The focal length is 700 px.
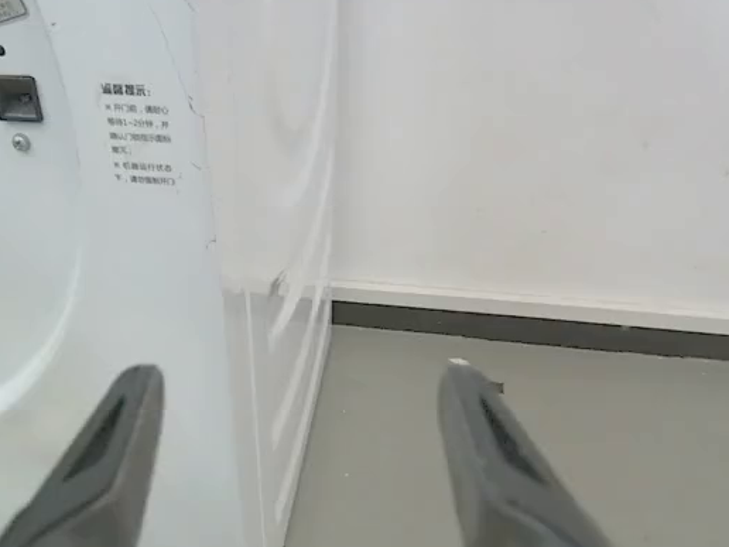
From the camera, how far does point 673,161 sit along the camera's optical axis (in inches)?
32.43

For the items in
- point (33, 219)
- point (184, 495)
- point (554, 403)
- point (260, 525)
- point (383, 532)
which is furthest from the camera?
point (554, 403)

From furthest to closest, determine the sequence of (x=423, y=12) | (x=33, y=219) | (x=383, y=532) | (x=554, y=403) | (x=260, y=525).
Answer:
(x=554, y=403), (x=423, y=12), (x=383, y=532), (x=260, y=525), (x=33, y=219)

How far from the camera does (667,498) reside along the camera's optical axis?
0.75 metres

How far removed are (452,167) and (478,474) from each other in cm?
77.8

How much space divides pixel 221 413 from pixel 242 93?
0.580ft

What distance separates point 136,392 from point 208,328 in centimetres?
26.7

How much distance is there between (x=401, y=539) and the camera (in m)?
0.68

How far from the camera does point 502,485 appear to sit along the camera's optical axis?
8.7cm

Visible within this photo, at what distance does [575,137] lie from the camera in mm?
819

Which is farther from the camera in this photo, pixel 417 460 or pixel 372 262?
pixel 372 262

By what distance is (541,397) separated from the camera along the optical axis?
875mm

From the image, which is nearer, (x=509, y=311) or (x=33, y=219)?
(x=33, y=219)

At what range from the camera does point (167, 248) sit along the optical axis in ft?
1.10

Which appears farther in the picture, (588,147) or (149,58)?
(588,147)

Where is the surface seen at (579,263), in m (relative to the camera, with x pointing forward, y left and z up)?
(0.894, -0.261, 0.010)

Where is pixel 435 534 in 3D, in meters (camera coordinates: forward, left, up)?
(0.689, -0.071, -0.263)

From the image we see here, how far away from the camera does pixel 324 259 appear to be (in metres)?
0.80

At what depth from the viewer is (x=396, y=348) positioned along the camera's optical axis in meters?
0.95

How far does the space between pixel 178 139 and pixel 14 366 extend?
8.19 inches

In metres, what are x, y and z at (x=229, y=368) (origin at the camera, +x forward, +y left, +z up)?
(0.377, 0.076, -0.052)

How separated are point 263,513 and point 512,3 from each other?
56.6cm

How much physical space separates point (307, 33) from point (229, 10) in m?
0.25
